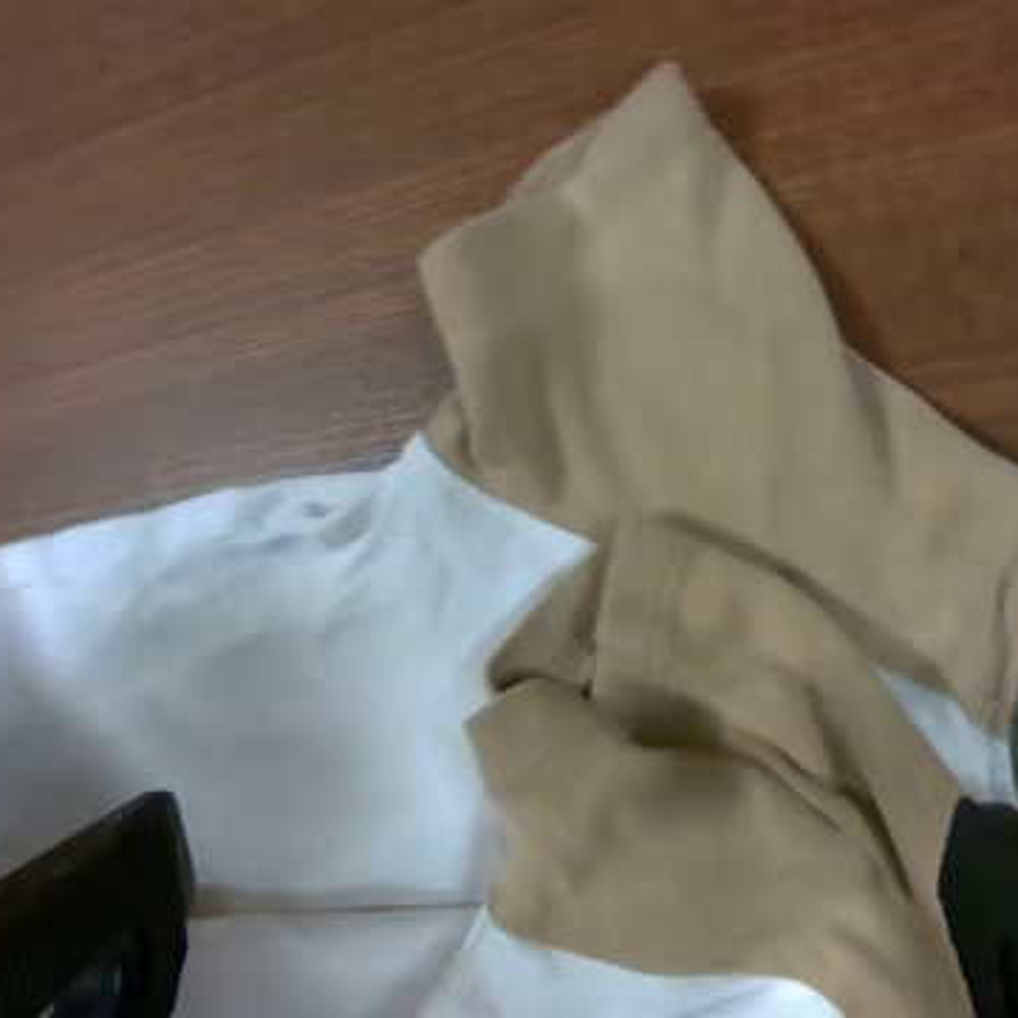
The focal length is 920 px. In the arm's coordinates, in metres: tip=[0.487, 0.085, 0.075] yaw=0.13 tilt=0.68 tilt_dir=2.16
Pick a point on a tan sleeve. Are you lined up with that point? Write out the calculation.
Tan sleeve: at (668, 394)
Going straight down, the gripper lands at: (735, 766)
Gap right in the image ≈ -0.013 m
Gap up in the image ≈ 0.072 m
Image right, in the arm's axes = (cos(yaw), sin(yaw)) = (cos(0.13), sin(0.13)) = (0.992, 0.130)
Image up, in the arm's axes = (-sin(yaw), cos(yaw)) = (-0.130, 0.992)
Move = gap right × image right + gap up × image up = -0.013 × (0.992, 0.130) + 0.072 × (-0.130, 0.992) = (-0.022, 0.070) m
Target = tip + move = (0.487, 0.085) + (-0.022, 0.070) = (0.465, 0.155) m
Length of the move = √((-0.022)² + 0.070²) = 0.073 m
Lined up (within 0.02 m)? 0.073 ≥ 0.02, so no
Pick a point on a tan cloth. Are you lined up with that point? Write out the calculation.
Tan cloth: at (725, 790)
Going straight down, the gripper lands at: (735, 766)
Gap right in the image ≈ -0.002 m
Gap up in the image ≈ -0.005 m
Image right, in the arm's axes = (cos(yaw), sin(yaw)) = (cos(0.13), sin(0.13)) = (0.992, 0.130)
Image up, in the arm's axes = (-sin(yaw), cos(yaw)) = (-0.130, 0.992)
Move = gap right × image right + gap up × image up = -0.002 × (0.992, 0.130) + (-0.005) × (-0.130, 0.992) = (-0.001, -0.005) m
Target = tip + move = (0.487, 0.085) + (-0.001, -0.005) = (0.486, 0.080) m
Length of the move = √((-0.001)² + (-0.005)²) = 0.005 m
Lined up (within 0.02 m)? 0.005 < 0.02, so yes
